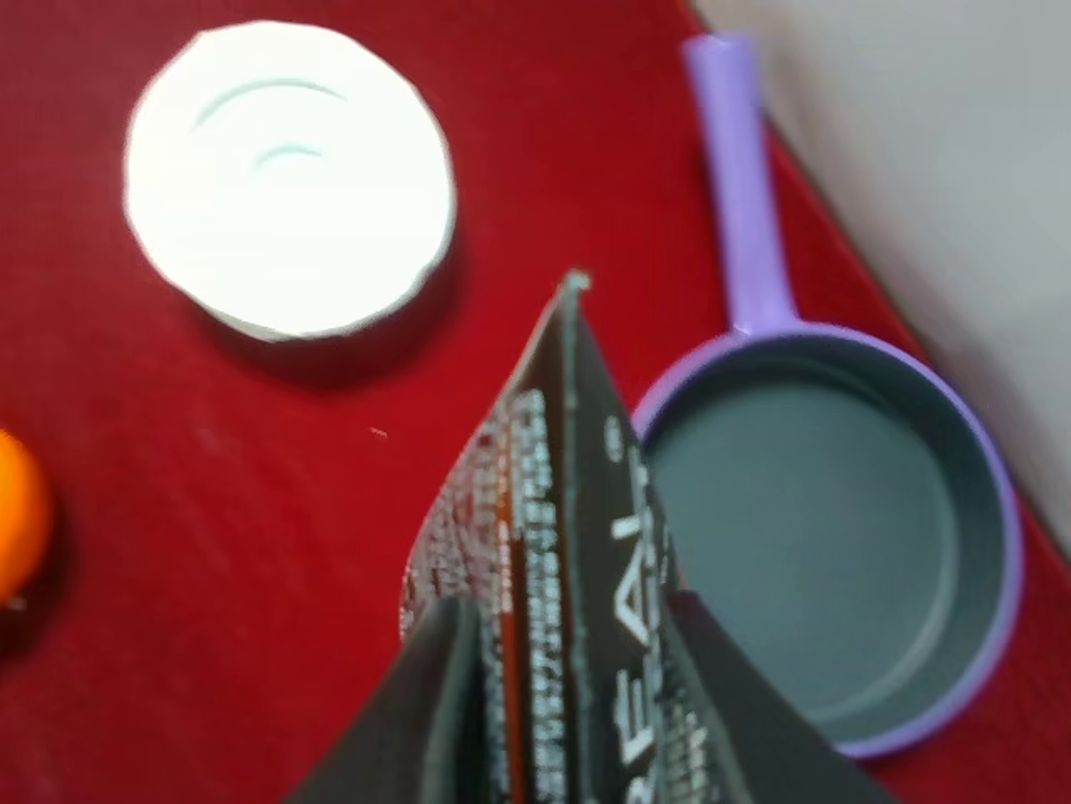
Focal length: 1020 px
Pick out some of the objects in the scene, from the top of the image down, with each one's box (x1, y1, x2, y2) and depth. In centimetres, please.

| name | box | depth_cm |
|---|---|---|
| white bowl | [124, 22, 455, 340] | 35.7 |
| purple frying pan | [634, 35, 1022, 757] | 38.8 |
| orange fruit | [0, 430, 54, 605] | 31.9 |

